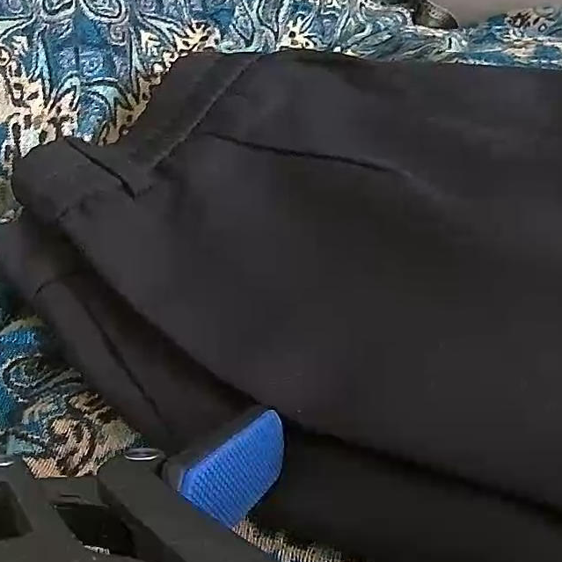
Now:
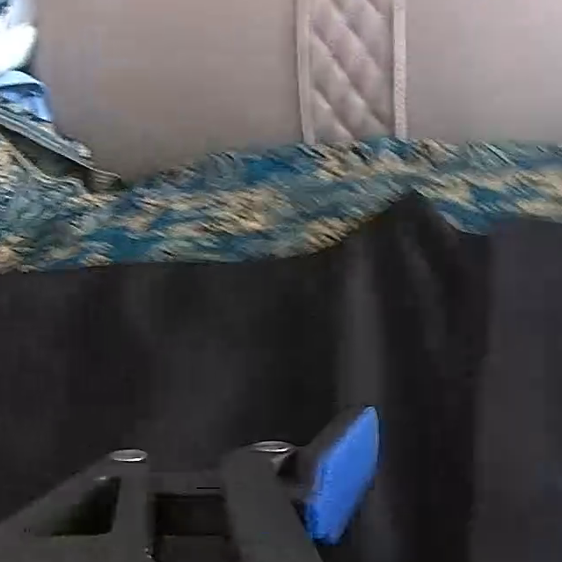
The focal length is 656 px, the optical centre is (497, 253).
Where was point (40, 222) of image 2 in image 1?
[376, 41]
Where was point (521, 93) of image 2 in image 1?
out of view
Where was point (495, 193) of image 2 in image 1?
out of view
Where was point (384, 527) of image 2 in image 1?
out of view
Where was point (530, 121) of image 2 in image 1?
out of view
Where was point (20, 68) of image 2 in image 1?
out of view
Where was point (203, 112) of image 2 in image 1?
out of view
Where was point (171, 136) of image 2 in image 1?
out of view
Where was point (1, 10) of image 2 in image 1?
out of view
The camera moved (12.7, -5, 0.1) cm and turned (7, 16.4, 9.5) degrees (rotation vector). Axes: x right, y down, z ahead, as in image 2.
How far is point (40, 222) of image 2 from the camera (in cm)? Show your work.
Same point in image 1: (376, 41)
Lens distortion: too large to triangulate
Depth by eye: about 42.4 cm
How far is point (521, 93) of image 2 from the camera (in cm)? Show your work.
Same point in image 1: out of view, so can't triangulate
Depth by eye: about 55.1 cm
